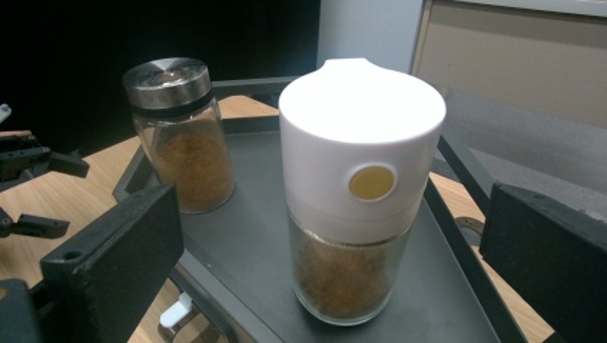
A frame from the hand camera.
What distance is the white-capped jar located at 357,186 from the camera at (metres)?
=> 0.103 m
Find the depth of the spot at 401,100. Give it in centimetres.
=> 11.1 cm
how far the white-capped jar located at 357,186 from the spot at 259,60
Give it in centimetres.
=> 131.4 cm
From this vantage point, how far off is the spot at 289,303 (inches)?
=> 7.5 in
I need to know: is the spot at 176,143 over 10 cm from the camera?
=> yes
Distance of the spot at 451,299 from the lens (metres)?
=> 0.194 m
